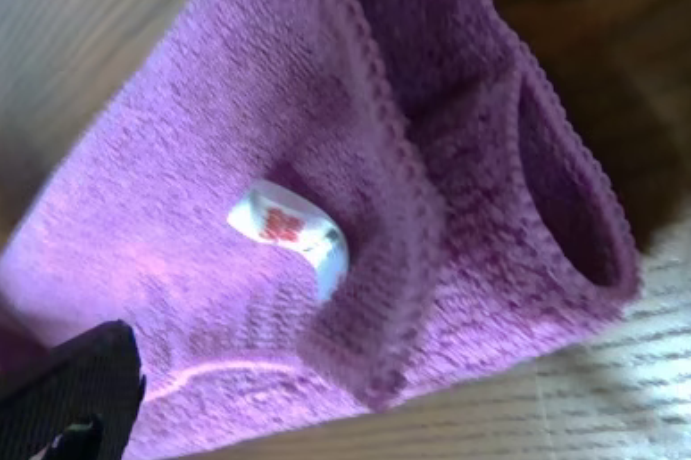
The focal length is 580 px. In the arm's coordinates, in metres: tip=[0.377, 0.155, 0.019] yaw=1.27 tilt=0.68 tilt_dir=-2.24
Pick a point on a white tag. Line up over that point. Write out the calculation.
White tag: at (272, 216)
Spot straight below the gripper: (433, 360)
Gap right in the picture ≈ -0.040 m
Gap up in the picture ≈ 0.019 m
Picture right, in the arm's axes = (cos(yaw), sin(yaw)) = (cos(1.27), sin(1.27)) = (0.296, 0.955)
Picture up, in the arm's axes = (-sin(yaw), cos(yaw)) = (-0.955, 0.296)
Move = gap right × picture right + gap up × picture up = -0.040 × (0.296, 0.955) + 0.019 × (-0.955, 0.296) = (-0.030, -0.033) m
New position = tip + move = (0.377, 0.155) + (-0.030, -0.033) = (0.347, 0.122) m
Length of the move = √((-0.030)² + (-0.033)²) = 0.045 m
Lined up before moving (within 0.02 m)? 0.045 ≥ 0.02, so no
